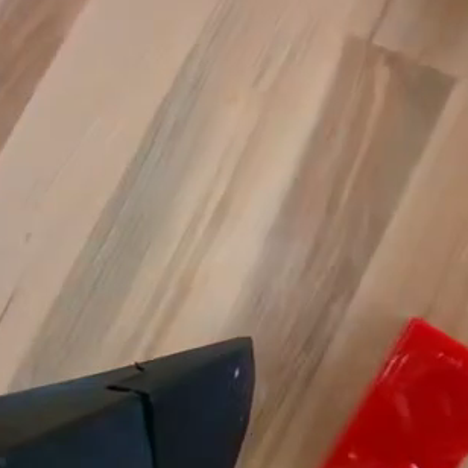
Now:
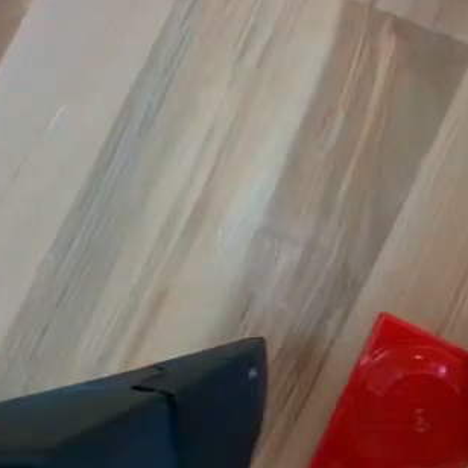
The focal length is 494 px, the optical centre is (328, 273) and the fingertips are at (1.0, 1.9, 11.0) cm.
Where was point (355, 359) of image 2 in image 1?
[356, 336]
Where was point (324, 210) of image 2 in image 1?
[330, 210]
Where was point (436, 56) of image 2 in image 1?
[423, 85]
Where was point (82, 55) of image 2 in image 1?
[117, 75]
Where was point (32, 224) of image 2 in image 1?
[70, 218]
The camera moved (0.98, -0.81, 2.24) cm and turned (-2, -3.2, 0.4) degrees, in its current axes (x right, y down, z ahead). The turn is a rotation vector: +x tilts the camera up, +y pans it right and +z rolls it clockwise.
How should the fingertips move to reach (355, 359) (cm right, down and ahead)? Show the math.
Same point in image 1: (356, 336)
Lens distortion: small
Without the rotation = (356, 336) rotated by (2, 3.2, -0.4) degrees = (384, 319)
Disparity in y = 319 - 359 = -40 px
Pixels from centre = 319 - 273 = 46 px
Depth = (focal length * move down - pixels from centre * move ahead) / disparity = (494 * (-0.81) - 46 * 2.24) / (-40) = (-400.14 - 103.04) / (-40) = -503.18 / (-40) = 12.6 cm
Right of the camera = (x - centre x) * depth / focal length = (355 - 328) * 12.6 / 494 = 0.7 cm
Down from the camera = (y - centre y) * depth / focal length = (359 - 273) * 12.6 / 494 = 2.2 cm
From the fingertips = (right, down, depth) - fingertips = (0.7, 2.2, 12.6) - (1.0, 1.9, 11.0) = (-0.3, 0.3, 1.6) cm
Between the fingers? maybe
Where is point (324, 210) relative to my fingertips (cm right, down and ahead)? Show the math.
Same point in image 1: (330, 210)
Lens distortion: small
Without the rotation = (330, 210) rotated by (2, 3.2, -0.4) degrees = (357, 192)
Disparity in x = 357 - 324 = 33 px
Pixels from centre = 357 - 328 = 29 px
Depth = (focal length * move right - pixels from centre * move ahead) / disparity = (494 * 0.98 - 29 * 2.24) / 33 = (484.12 - 64.96) / 33 = 419.16 / 33 = 12.7 cm
Right of the camera = (x - centre x) * depth / focal length = (324 - 328) * 12.7 / 494 = -0.1 cm
Down from the camera = (y - centre y) * depth / focal length = (210 - 273) * 12.7 / 494 = -1.6 cm
From the fingertips = (right, down, depth) - fingertips = (-0.1, -1.6, 12.7) - (1.0, 1.9, 11.0) = (-1.1, -3.5, 1.7) cm
Between the fingers? no
